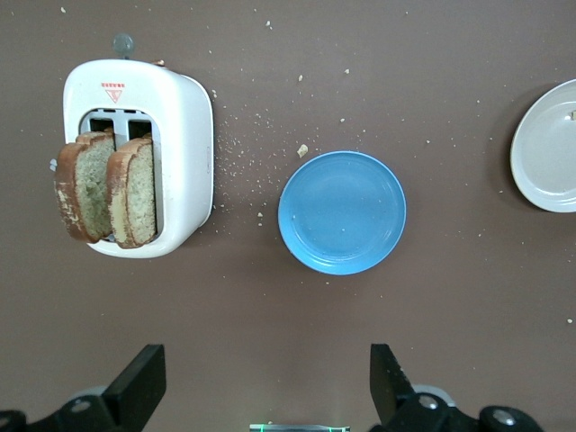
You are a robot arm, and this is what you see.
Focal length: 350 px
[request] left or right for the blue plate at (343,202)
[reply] Right.
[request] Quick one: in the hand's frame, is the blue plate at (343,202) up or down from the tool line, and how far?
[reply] 5.5 cm up.
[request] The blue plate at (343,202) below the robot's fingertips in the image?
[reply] No.
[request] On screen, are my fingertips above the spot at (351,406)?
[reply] Yes.
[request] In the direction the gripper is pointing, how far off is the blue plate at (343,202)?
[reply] Approx. 39.3 cm.
